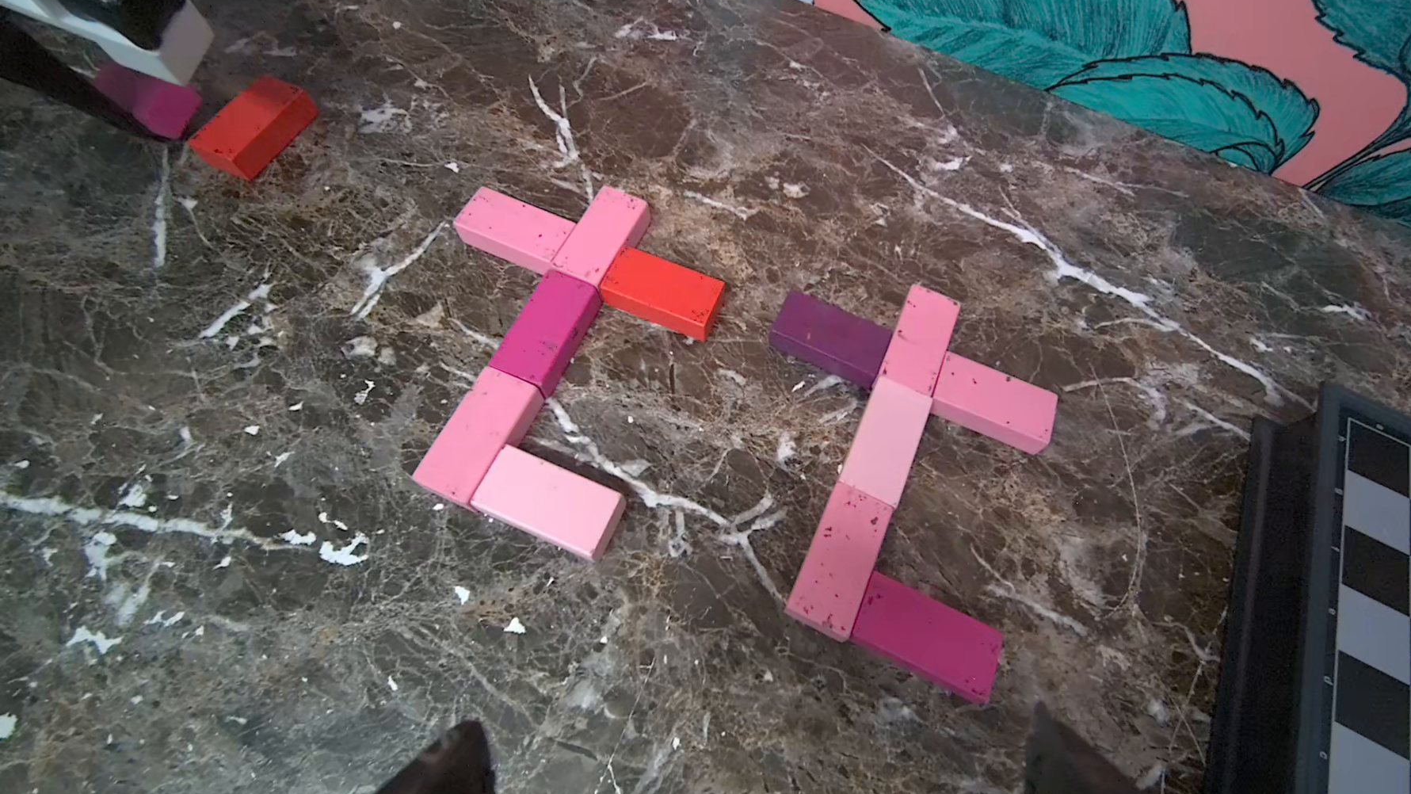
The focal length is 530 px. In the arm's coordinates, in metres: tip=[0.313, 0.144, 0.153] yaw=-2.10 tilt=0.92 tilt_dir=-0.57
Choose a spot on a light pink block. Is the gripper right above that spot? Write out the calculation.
Light pink block: at (535, 496)
Going straight down, the gripper lands at: (735, 733)
Error right in the picture: about -0.093 m
Error up in the picture: about 0.087 m
Picture right, in the arm's axes = (cos(yaw), sin(yaw)) = (cos(-2.10), sin(-2.10)) = (-0.505, -0.863)
Picture up, in the arm's axes = (-sin(yaw), cos(yaw)) = (0.863, -0.505)
Move = error right * picture right + error up * picture up = -0.093 * (-0.505, -0.863) + 0.087 * (0.863, -0.505) = (0.122, 0.036) m
Target = tip + move = (0.313, 0.144) + (0.122, 0.036) = (0.435, 0.180) m
Length of the move = sqrt(0.122^2 + 0.036^2) = 0.127 m
Lined up (within 0.02 m)? 0.127 >= 0.02, so no
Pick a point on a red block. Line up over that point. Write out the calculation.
Red block: at (272, 113)
Going straight down, the gripper lands at: (735, 733)
Error right in the picture: about -0.278 m
Error up in the picture: about 0.296 m
Picture right, in the arm's axes = (cos(yaw), sin(yaw)) = (cos(-2.10), sin(-2.10)) = (-0.505, -0.863)
Picture up, in the arm's axes = (-sin(yaw), cos(yaw)) = (0.863, -0.505)
Move = error right * picture right + error up * picture up = -0.278 * (-0.505, -0.863) + 0.296 * (0.863, -0.505) = (0.396, 0.090) m
Target = tip + move = (0.313, 0.144) + (0.396, 0.090) = (0.709, 0.234) m
Length of the move = sqrt(0.396^2 + 0.090^2) = 0.406 m
Already lined up (within 0.02 m)? 0.406 >= 0.02, so no
